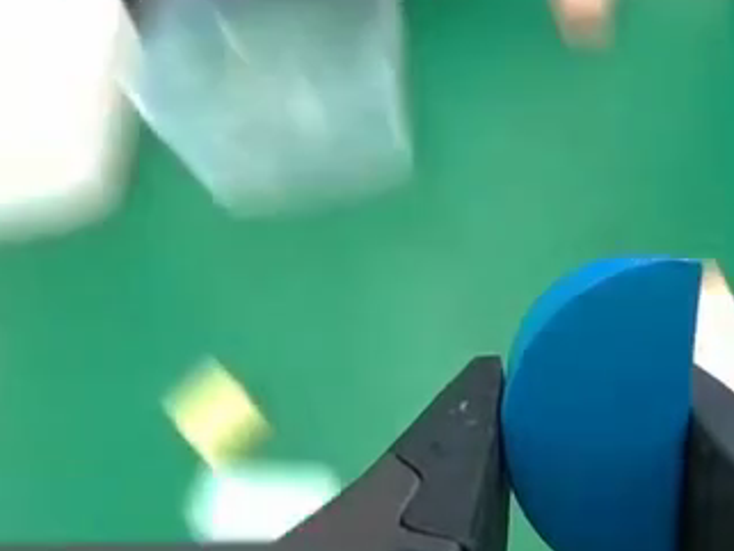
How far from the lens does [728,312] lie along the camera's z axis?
303mm

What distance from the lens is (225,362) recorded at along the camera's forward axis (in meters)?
0.393

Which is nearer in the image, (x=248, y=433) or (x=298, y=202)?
(x=248, y=433)

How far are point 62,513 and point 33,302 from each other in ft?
0.455

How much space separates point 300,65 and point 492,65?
0.441 ft

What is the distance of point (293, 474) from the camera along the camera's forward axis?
1.120 ft

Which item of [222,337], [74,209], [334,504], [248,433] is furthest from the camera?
[74,209]

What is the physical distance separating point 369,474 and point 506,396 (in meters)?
0.021

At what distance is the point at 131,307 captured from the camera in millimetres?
435

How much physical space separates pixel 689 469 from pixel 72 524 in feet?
1.116

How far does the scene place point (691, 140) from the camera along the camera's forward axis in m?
0.390

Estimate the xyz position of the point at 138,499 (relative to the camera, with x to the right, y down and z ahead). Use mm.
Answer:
(-101, 101, 360)

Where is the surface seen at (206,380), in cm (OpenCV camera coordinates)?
(-7.7, 5.2, 38.9)

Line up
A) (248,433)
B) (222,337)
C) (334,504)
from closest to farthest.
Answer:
1. (334,504)
2. (248,433)
3. (222,337)

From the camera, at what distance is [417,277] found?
0.389 meters

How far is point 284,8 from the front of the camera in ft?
1.822

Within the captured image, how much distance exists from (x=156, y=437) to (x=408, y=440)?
0.321m

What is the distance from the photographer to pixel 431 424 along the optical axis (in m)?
0.083

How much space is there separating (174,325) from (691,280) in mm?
365

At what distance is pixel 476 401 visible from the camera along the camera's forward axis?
8.9 centimetres

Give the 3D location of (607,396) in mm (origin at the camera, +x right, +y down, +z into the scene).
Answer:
(28, 14, 82)

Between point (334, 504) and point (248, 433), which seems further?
point (248, 433)
